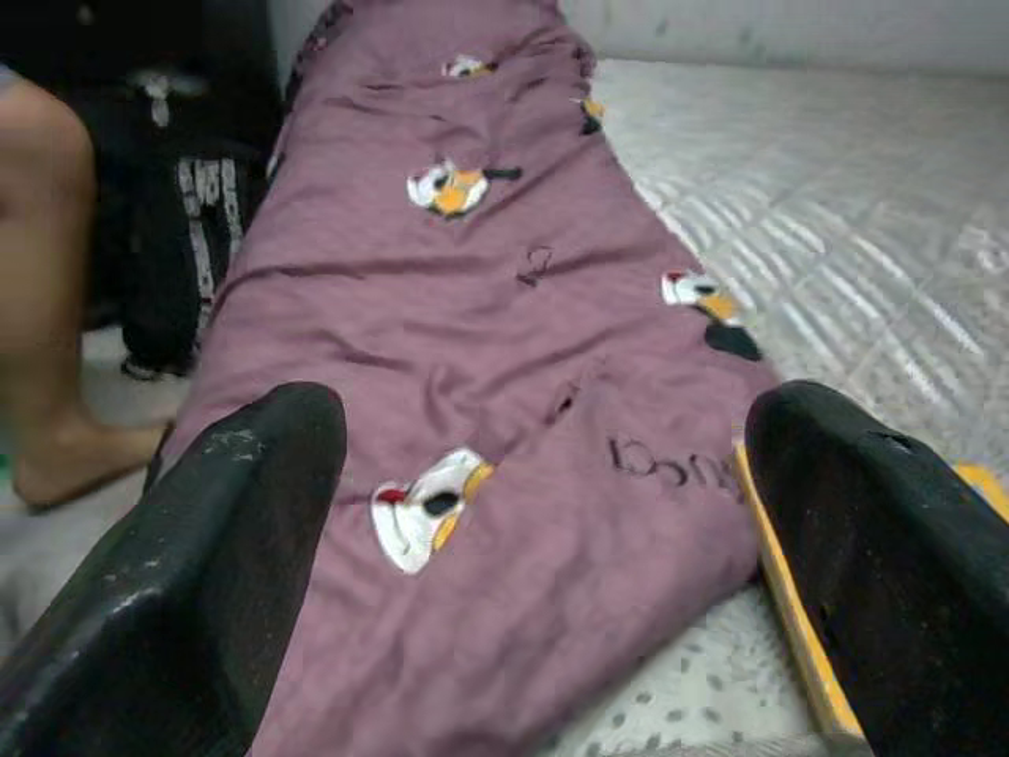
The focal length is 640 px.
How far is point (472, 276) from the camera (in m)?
0.56
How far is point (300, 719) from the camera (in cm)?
25.3
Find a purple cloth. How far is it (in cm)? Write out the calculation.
Pixel: (510, 331)
Opposite edges: (196, 378), (773, 378)
Size in pixels = 773 - 196 = 577 px
True size ≈ 42.9 cm
Distance from the camera = focal length * true size / size in pixels = 640 * 42.9 / 577 = 47.6 cm
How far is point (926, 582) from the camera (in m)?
0.06
